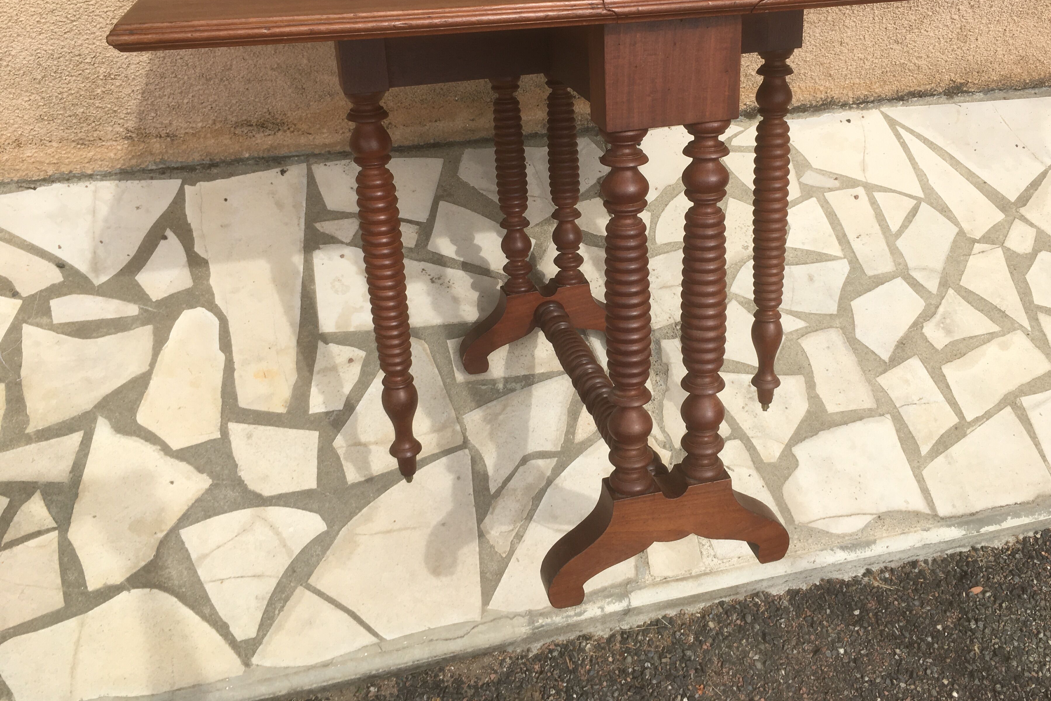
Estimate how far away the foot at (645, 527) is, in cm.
122.0
